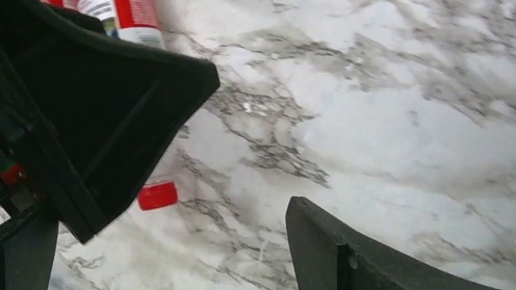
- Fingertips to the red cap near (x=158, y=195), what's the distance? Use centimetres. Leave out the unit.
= 20.1
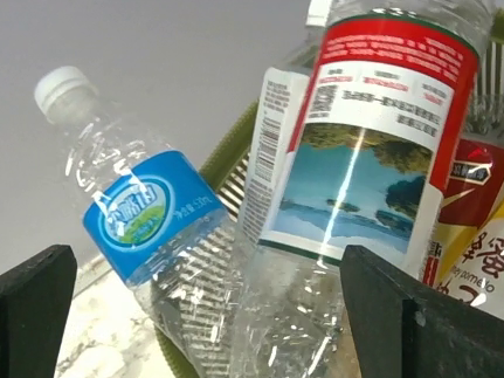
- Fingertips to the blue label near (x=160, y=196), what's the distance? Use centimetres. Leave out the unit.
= 9.6
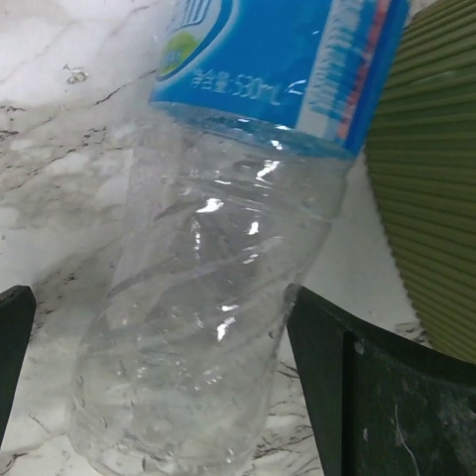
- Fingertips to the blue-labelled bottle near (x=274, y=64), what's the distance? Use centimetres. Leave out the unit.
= 8.4
